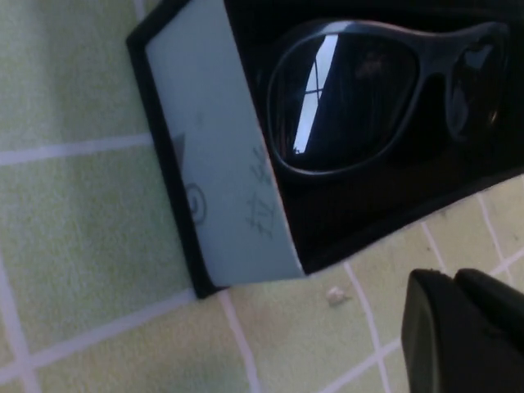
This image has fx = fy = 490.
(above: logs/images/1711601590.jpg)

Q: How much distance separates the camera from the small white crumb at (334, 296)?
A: I'd estimate 180 mm.
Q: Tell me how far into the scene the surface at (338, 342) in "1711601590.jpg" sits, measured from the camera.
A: Depth: 177 mm.
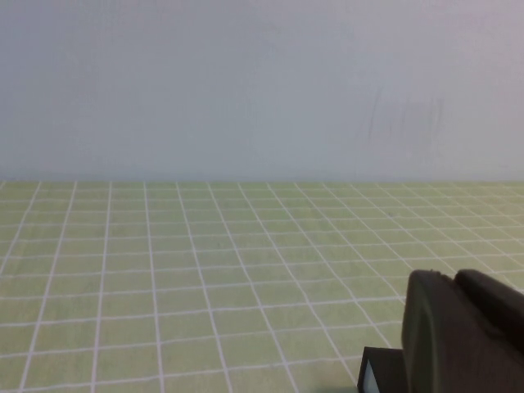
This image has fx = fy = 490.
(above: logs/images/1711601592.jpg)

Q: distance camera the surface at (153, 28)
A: 596 mm, roughly.
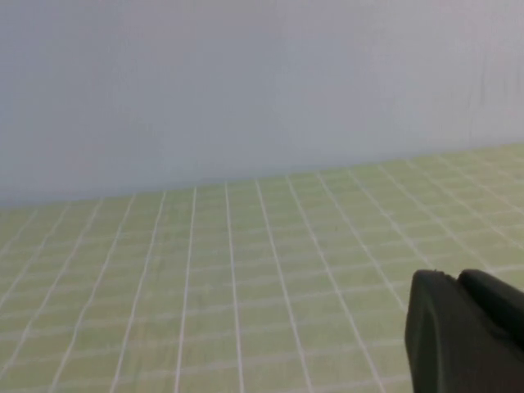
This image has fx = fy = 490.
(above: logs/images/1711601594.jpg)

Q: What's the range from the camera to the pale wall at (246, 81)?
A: Looks like 641 mm.
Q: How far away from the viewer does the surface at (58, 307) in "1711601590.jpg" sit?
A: Roughly 128 mm.
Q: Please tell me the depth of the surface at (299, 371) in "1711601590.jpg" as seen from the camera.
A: I'd say 165 mm.
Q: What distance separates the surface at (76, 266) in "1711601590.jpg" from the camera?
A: Estimated at 133 mm.
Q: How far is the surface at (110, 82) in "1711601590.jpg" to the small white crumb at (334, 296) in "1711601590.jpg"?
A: 105 mm
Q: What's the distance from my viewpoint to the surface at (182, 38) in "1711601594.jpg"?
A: 612 mm.
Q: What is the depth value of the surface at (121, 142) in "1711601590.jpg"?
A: I'd say 145 mm.
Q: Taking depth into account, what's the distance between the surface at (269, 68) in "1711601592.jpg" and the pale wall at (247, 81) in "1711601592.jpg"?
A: Just about 34 mm.
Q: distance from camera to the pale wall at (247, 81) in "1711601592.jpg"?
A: It's 648 mm away.
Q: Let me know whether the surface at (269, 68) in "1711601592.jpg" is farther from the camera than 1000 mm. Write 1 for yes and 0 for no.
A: 0
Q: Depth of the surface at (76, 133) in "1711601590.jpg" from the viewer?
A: It's roughly 138 mm from the lens.
